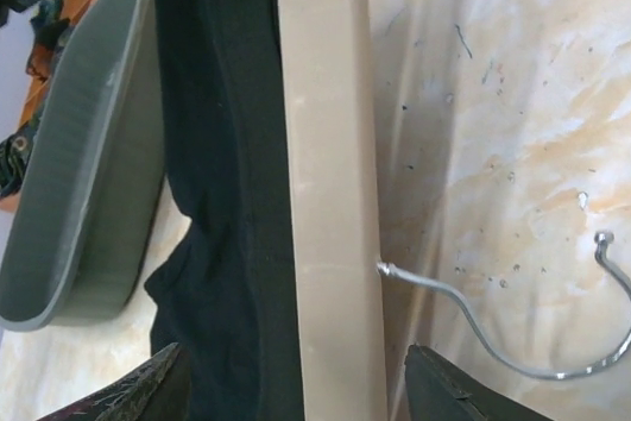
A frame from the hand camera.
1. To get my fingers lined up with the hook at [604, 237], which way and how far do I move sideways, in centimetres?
9.9 right
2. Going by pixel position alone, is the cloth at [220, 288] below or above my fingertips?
above
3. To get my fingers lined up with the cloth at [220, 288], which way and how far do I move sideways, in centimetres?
5.4 left
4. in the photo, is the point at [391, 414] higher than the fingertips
no
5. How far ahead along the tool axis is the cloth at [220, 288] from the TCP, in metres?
0.122
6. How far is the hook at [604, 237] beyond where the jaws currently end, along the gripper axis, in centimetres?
4.0
